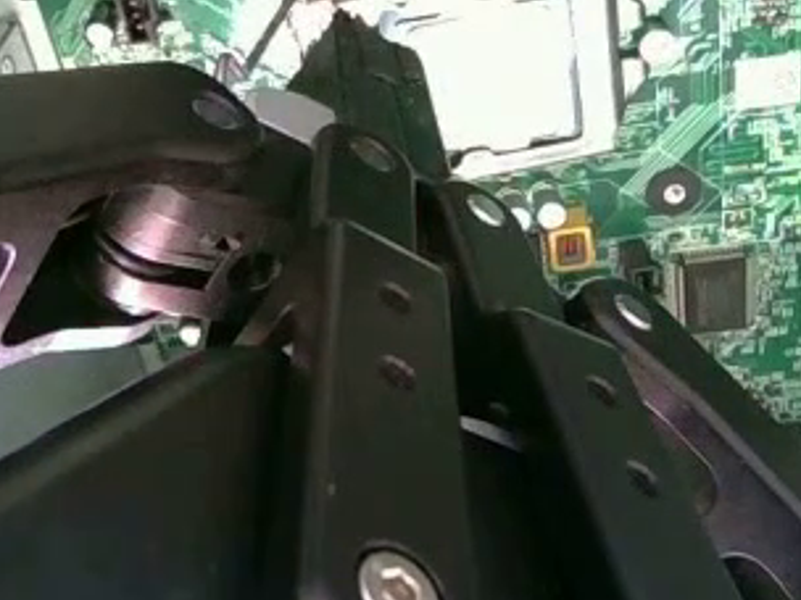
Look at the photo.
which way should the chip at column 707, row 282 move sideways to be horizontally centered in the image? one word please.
left

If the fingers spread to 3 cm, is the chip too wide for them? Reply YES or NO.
NO

